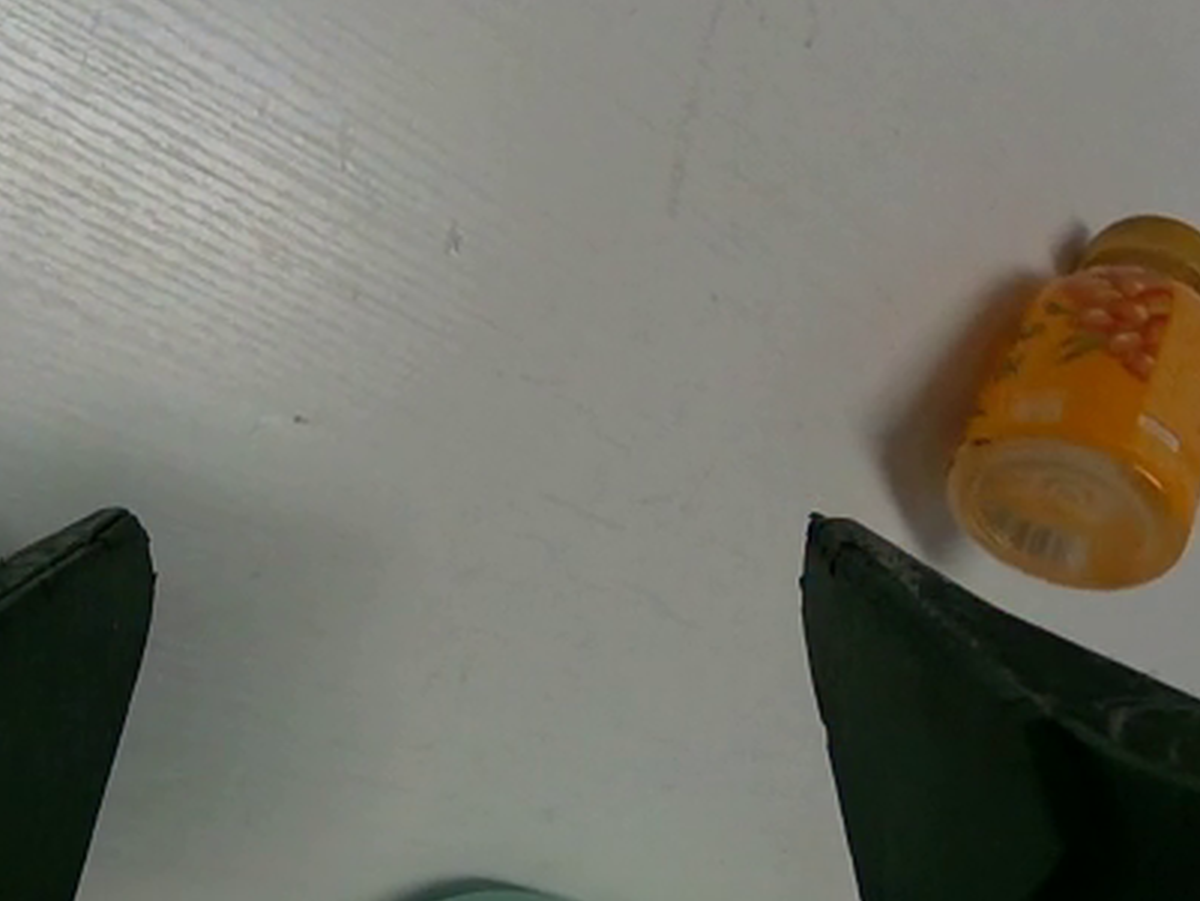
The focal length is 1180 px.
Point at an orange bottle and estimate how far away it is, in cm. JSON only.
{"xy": [1093, 408], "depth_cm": 31.7}
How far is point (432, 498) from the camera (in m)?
0.262
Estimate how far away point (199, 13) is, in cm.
22.0
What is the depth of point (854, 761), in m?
0.127
